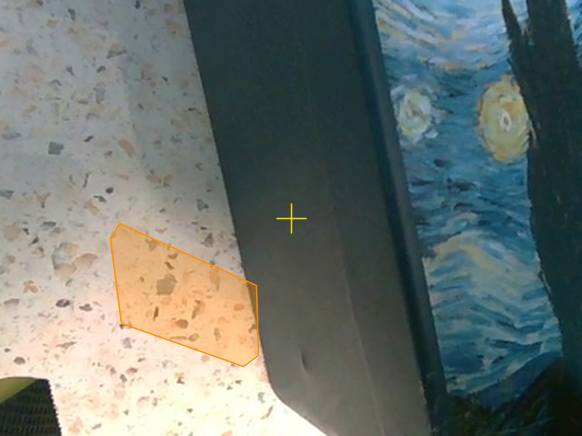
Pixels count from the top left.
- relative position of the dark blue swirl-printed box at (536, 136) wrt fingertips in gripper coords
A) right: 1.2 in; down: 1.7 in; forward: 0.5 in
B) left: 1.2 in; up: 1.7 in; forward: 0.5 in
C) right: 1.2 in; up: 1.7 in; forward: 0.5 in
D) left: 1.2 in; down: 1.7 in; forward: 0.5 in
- C)
